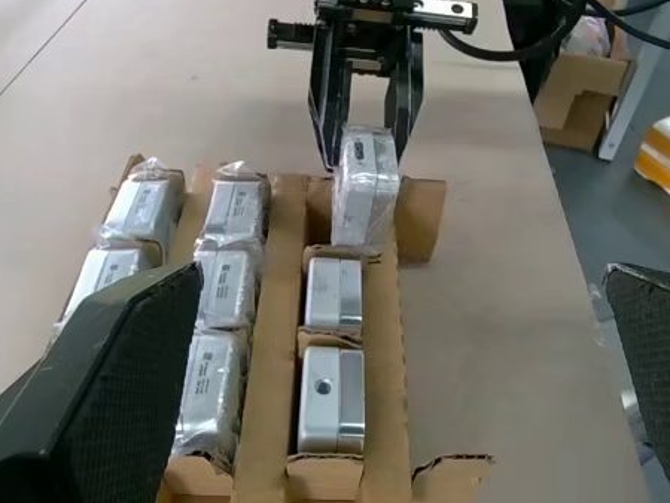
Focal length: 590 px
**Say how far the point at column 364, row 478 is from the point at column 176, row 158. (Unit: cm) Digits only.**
23.3

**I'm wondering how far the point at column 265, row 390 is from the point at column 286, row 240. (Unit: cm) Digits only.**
7.6

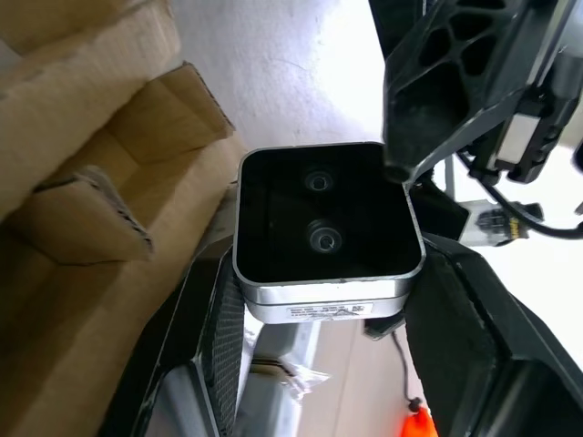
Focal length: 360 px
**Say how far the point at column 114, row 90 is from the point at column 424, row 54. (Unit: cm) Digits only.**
7.6

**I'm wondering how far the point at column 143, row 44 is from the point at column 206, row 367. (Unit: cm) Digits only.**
8.8

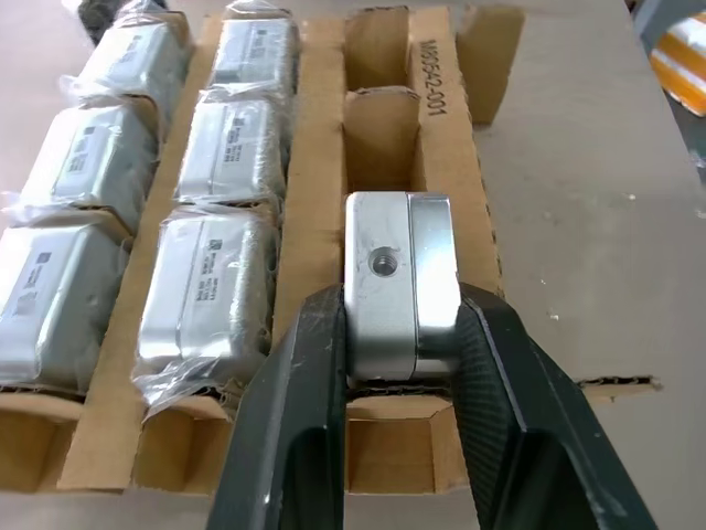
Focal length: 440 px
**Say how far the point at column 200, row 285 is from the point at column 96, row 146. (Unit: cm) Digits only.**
6.2

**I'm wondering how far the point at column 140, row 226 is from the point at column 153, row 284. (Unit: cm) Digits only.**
3.3

